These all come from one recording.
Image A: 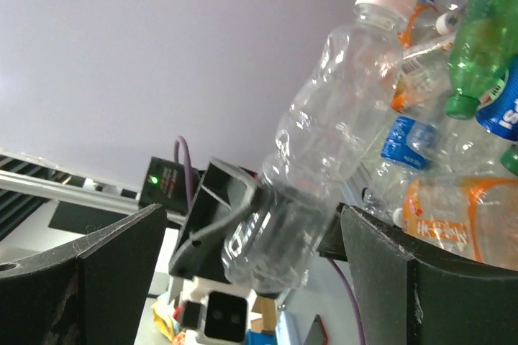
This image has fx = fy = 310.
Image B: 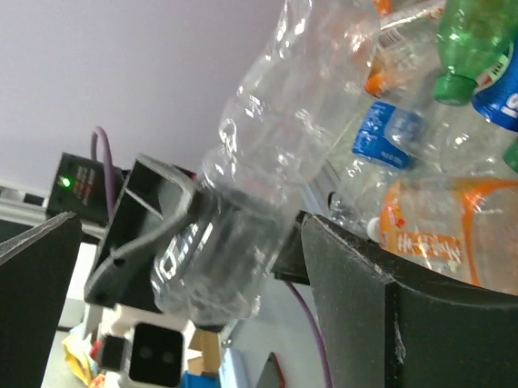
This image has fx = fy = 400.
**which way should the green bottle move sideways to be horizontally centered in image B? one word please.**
left

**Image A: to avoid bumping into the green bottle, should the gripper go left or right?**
left

